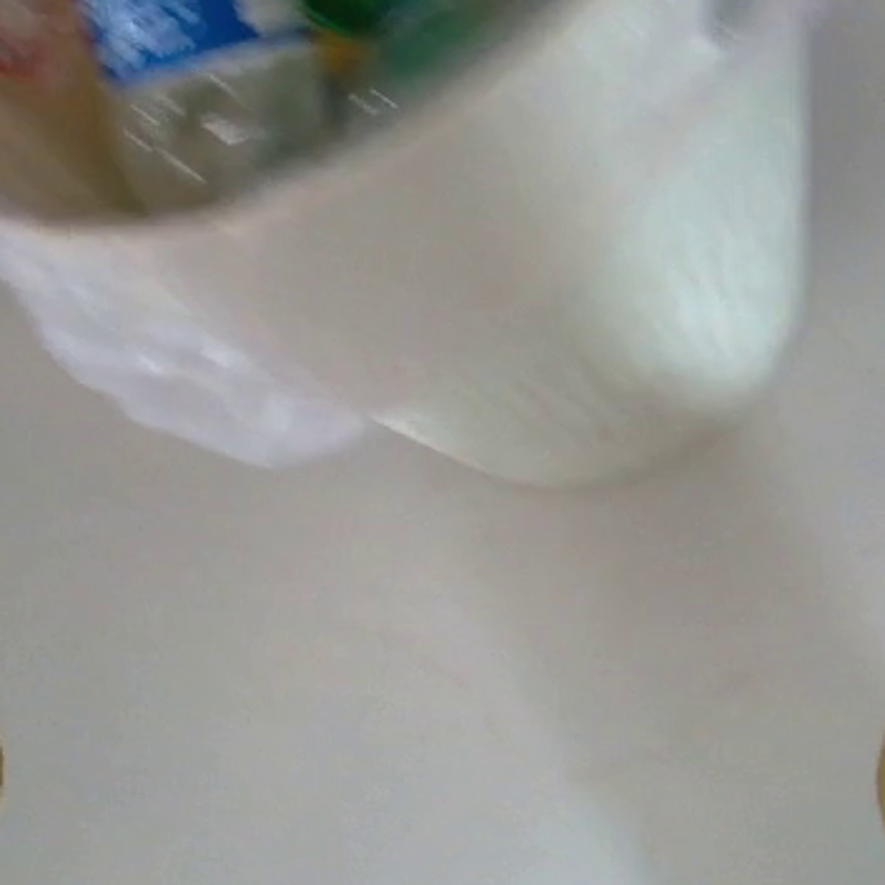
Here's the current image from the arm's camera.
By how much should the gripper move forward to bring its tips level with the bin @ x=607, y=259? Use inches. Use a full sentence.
Looking down the gripper's axis, the fingertips are behind the bin @ x=607, y=259 by 6.7 in.

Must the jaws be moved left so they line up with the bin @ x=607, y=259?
no

